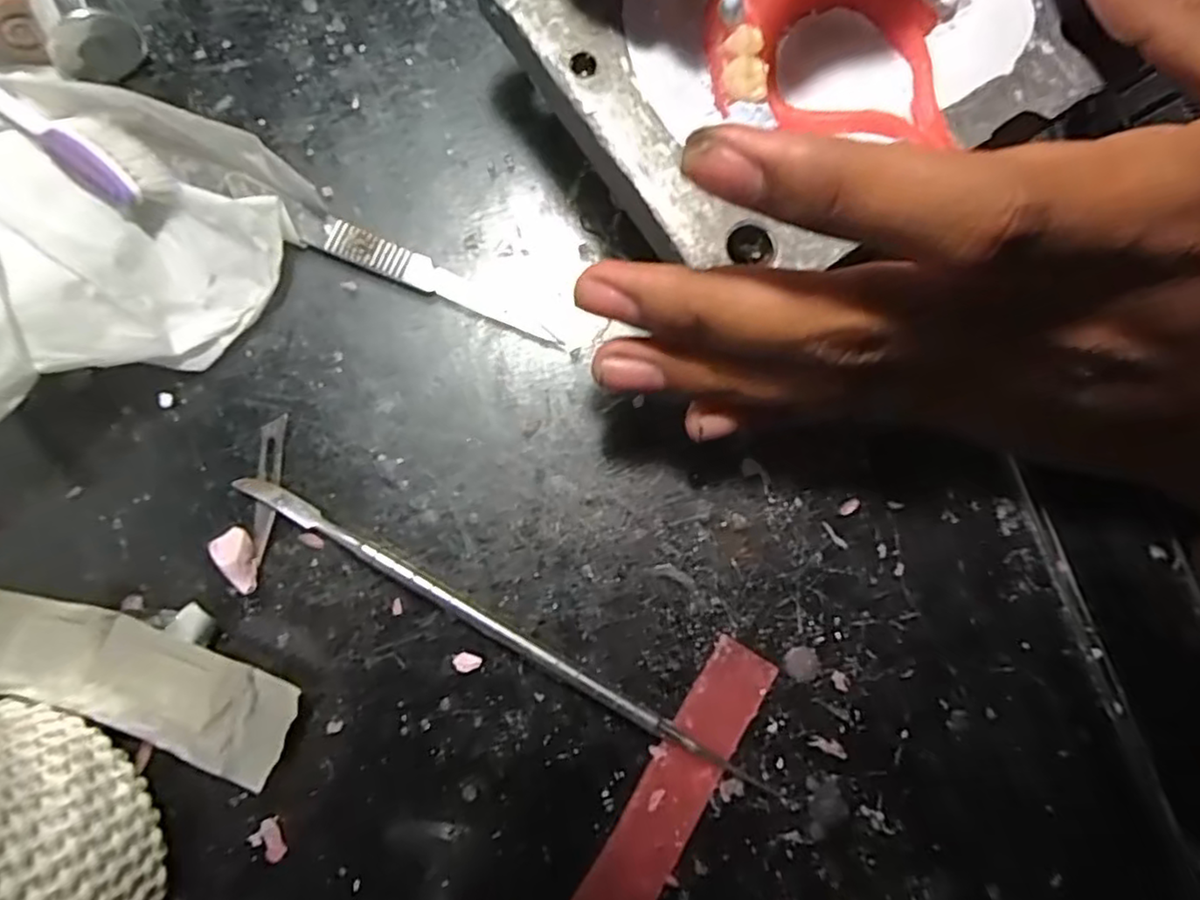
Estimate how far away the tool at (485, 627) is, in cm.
17.6
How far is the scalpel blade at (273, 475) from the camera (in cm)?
18.3
